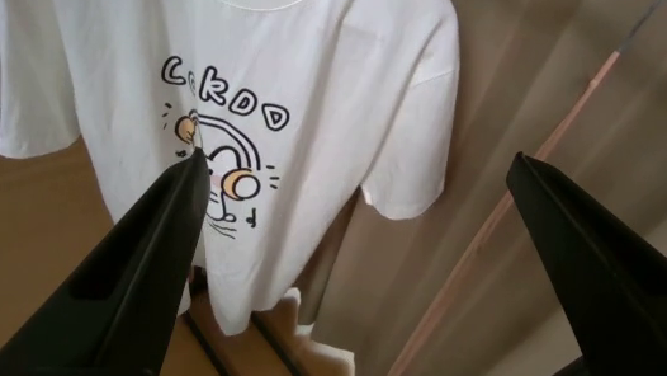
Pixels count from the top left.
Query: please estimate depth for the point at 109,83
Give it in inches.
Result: The depth is 17.0 inches.
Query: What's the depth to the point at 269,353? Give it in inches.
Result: Approximately 47.1 inches.
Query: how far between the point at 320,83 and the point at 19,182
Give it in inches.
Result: Looks like 58.3 inches.
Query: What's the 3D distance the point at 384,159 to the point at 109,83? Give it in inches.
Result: About 13.9 inches.
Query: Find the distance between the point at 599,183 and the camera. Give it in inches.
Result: It's 19.3 inches away.
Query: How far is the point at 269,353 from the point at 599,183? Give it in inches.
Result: Just about 39.5 inches.
